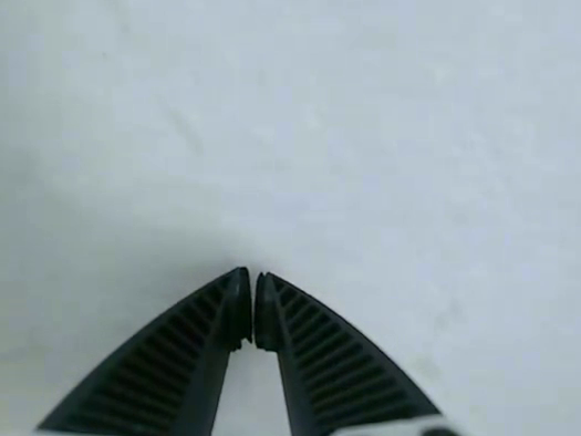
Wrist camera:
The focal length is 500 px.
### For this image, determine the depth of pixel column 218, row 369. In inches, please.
Close to 4.2 in.

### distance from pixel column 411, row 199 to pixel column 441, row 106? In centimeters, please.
Close to 2.3 cm.

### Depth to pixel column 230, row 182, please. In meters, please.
Close to 0.121 m.

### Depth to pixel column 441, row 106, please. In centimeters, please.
11.6 cm.

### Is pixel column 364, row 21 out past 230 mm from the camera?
no

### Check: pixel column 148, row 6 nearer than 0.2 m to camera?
yes

